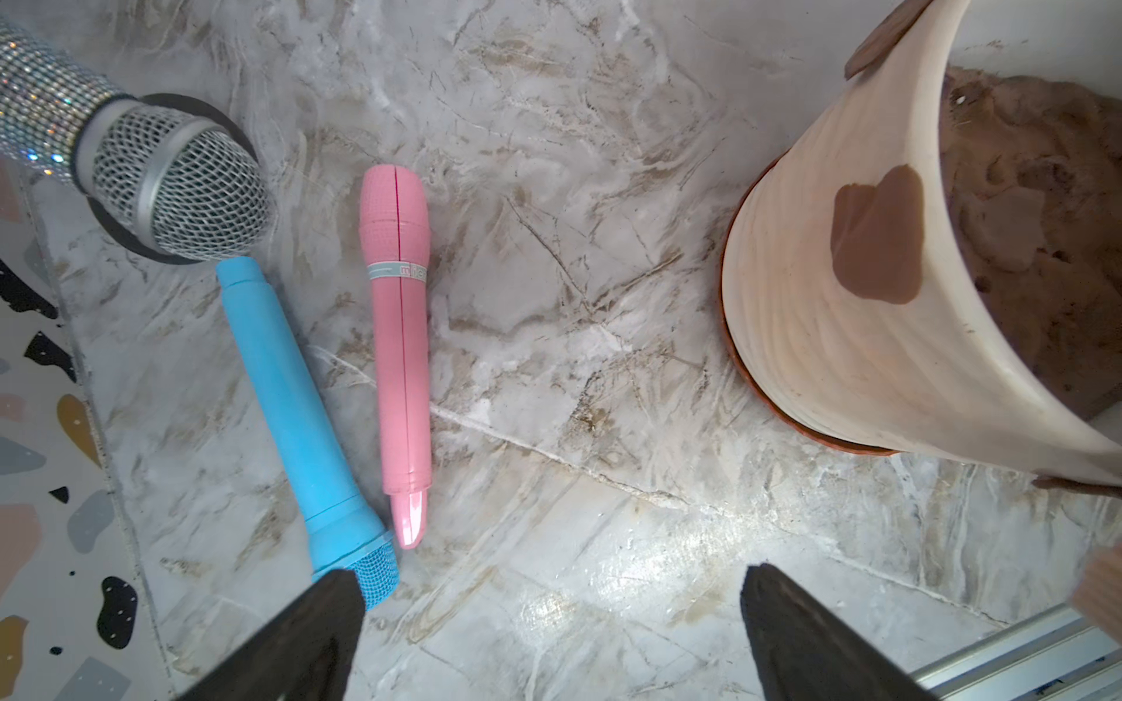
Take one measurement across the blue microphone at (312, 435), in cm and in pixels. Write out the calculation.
True size ≈ 22.9 cm
Endpoints: (256, 263), (369, 608)
Apparent size = sqrt((369 - 256)^2 + (608 - 263)^2) = 363 px
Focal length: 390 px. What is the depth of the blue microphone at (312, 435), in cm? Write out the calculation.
Depth = focal length * true size / apparent size = 390 * 22.9 / 363 = 24.6 cm
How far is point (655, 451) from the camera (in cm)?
28.9
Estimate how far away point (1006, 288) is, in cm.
18.7
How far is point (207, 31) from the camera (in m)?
0.297
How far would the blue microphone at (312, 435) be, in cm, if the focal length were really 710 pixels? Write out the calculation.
Depth = focal length * true size / apparent size = 710 * 22.9 / 363 = 44.8 cm
